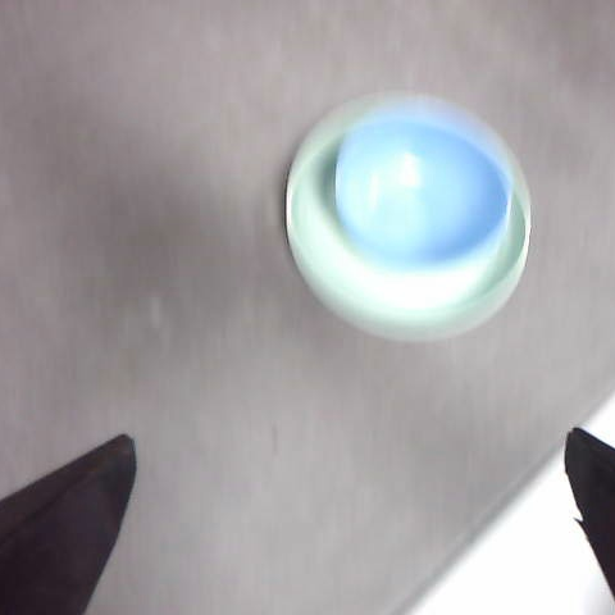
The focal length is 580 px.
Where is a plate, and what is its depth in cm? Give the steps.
Location: (356, 274)
Opposite edges: (285, 217), (531, 217)
Span in pixels = 531 − 285 = 246 px
Real span ≈ 21.2 cm
Distance = focal length × real span / span in pixels = 580 × 21.2 / 246 = 50.0 cm
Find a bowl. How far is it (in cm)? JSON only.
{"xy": [420, 186], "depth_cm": 49.0}
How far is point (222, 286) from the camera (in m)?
0.456
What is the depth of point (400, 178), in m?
0.490
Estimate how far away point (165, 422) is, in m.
0.426
